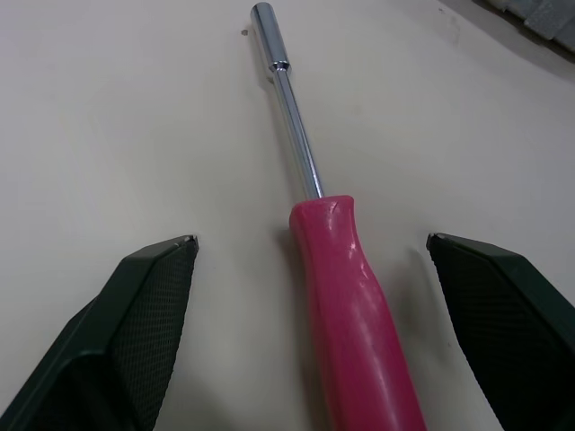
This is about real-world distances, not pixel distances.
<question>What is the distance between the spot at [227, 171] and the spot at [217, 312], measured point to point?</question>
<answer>That's roughly 0.044 metres.</answer>
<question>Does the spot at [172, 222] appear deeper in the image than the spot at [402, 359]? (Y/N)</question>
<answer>Y</answer>
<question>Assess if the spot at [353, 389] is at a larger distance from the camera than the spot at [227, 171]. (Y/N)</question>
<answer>N</answer>
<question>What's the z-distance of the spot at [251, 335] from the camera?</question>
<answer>It's about 0.093 metres away.</answer>
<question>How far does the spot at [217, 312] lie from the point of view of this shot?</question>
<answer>0.095 metres or so.</answer>
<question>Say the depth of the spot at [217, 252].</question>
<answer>The camera is 0.102 metres from the spot at [217, 252].</answer>
